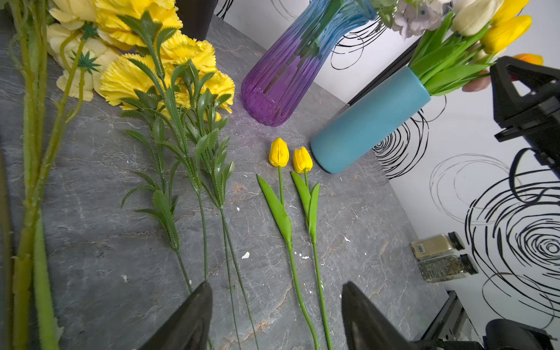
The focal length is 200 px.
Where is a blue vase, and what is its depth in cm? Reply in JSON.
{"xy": [380, 112], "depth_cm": 34.4}
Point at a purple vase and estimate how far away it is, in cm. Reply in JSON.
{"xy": [277, 83], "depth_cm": 32.0}
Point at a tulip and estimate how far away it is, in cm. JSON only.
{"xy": [500, 35], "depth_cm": 26.0}
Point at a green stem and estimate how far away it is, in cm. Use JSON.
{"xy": [318, 271], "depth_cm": 27.8}
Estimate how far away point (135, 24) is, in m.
0.168
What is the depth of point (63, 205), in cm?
15.2
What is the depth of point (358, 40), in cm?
66.0
